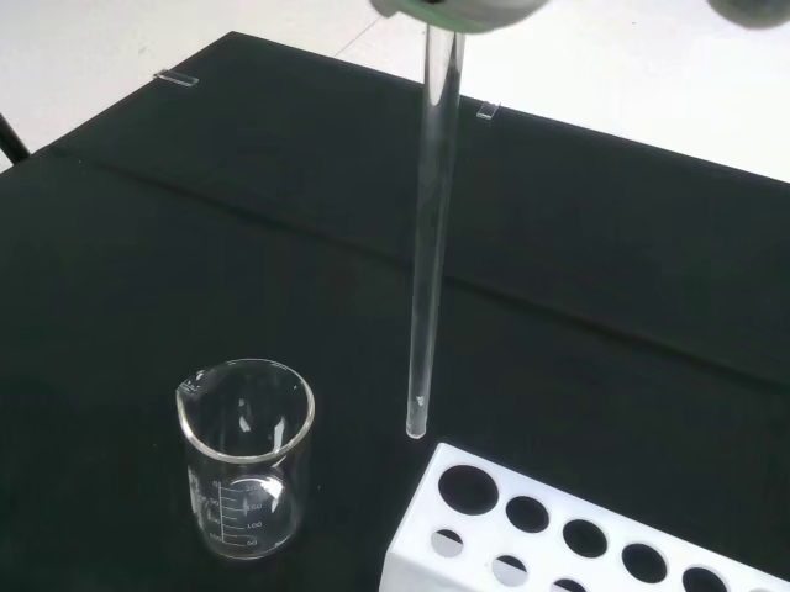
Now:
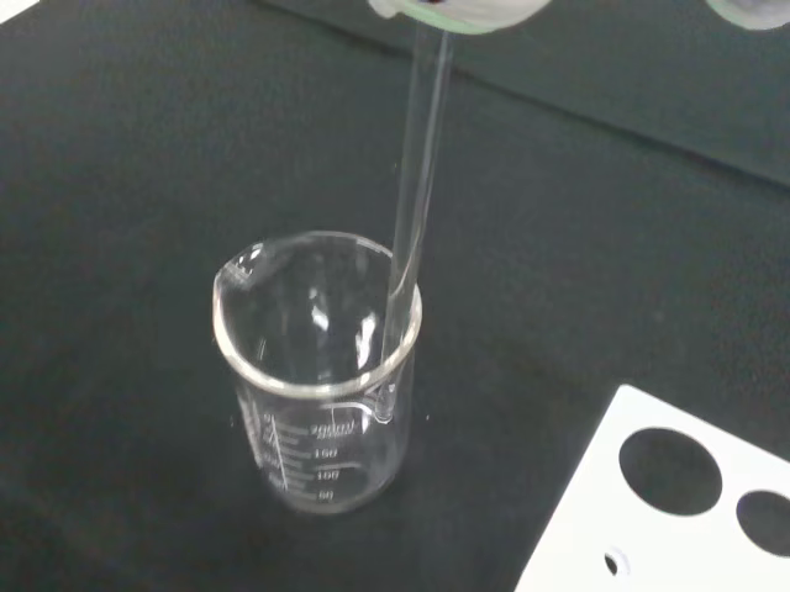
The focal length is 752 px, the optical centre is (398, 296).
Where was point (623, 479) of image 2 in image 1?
[441, 498]
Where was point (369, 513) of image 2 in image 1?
[282, 556]
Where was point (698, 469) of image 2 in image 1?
[484, 488]
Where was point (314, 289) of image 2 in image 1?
[242, 399]
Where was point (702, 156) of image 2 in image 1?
[502, 293]
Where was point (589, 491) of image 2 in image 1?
[421, 506]
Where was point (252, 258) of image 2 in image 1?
[197, 379]
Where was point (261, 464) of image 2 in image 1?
[203, 526]
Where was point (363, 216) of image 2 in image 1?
[263, 347]
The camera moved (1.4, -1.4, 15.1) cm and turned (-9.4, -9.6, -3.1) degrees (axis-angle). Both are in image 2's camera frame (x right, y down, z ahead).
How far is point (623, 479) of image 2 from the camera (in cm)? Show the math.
Match in image 1: (441, 498)
Lens distortion: small
Corrected for the turn = (441, 498) rotated by (9.4, 9.6, 3.1) degrees = (559, 378)
Disparity in y = 378 - 479 = -101 px
Pixels from centre = 378 - 296 = 82 px
Depth = (focal length * move down - pixels from centre * move ahead) / disparity = (752 * (-1.4) - 82 * 15.1) / (-101) = (-1052.8 - 1238.2) / (-101) = -2291 / (-101) = 22.7 cm
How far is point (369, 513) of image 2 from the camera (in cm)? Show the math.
Match in image 1: (282, 556)
Lens distortion: small
Corrected for the turn = (282, 556) rotated by (9.4, 9.6, 3.1) degrees = (401, 419)
Disparity in y = 419 - 513 = -94 px
Pixels from centre = 419 - 296 = 123 px
Depth = (focal length * move down - pixels from centre * move ahead) / disparity = (752 * (-1.4) - 123 * 15.1) / (-94) = (-1052.8 - 1857.3) / (-94) = -2910.1 / (-94) = 31.0 cm
